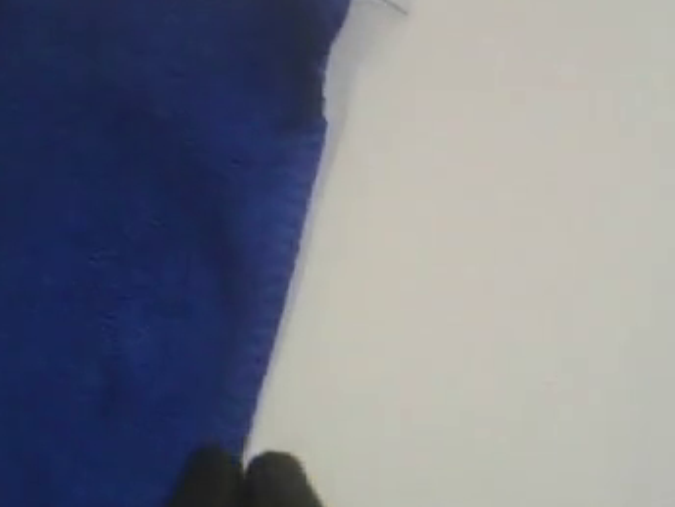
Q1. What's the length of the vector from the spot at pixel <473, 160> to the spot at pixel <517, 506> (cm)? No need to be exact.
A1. 8 cm

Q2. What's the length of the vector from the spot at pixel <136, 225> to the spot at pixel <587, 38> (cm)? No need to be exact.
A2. 12 cm

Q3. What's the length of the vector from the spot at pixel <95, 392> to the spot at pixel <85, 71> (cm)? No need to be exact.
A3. 9 cm

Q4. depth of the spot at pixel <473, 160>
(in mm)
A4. 244 mm

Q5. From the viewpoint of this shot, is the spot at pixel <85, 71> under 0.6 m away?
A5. yes

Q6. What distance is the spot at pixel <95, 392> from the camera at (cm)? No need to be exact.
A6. 23 cm

